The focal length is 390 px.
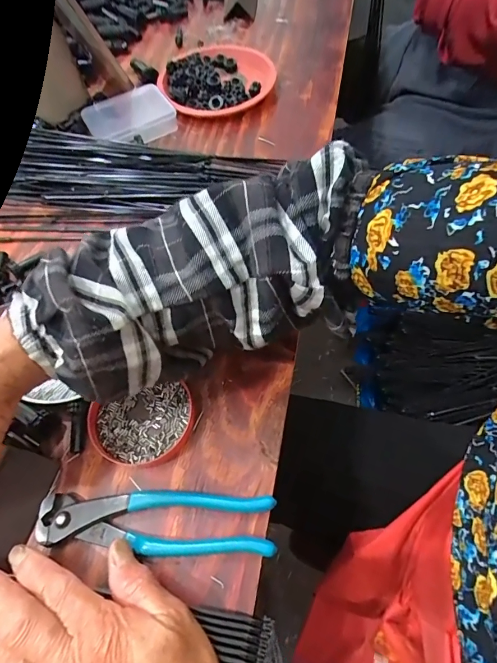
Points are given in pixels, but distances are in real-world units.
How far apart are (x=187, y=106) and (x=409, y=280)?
1.381ft

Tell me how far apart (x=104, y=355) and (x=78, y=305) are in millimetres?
31

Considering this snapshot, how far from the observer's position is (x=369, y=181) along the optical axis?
0.221 meters

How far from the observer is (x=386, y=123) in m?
0.711

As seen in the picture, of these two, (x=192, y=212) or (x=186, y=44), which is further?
(x=186, y=44)

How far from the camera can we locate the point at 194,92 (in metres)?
0.497

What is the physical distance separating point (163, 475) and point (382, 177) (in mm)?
251

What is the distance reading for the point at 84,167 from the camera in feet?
1.427

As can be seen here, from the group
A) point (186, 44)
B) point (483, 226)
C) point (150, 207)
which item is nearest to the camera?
point (483, 226)

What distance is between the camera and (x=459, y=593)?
24.2cm

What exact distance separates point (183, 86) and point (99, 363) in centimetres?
44.5

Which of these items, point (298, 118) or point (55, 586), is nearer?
point (55, 586)

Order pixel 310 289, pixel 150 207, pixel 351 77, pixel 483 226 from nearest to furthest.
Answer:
pixel 483 226, pixel 310 289, pixel 150 207, pixel 351 77

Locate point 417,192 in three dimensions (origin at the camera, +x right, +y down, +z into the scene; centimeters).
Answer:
(8.5, -7.0, 19.5)

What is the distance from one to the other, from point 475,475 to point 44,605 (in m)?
0.268

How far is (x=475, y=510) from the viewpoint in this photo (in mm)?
241

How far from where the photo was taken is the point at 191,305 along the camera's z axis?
221mm

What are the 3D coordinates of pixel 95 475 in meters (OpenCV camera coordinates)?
(-0.117, 0.110, 0.295)

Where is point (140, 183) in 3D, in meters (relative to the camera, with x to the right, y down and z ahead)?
(-0.118, -0.162, 0.424)

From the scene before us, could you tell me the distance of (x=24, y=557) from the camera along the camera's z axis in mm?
243

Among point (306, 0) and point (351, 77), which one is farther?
point (351, 77)

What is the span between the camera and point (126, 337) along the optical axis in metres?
0.209

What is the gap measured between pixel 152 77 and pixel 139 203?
0.238 metres
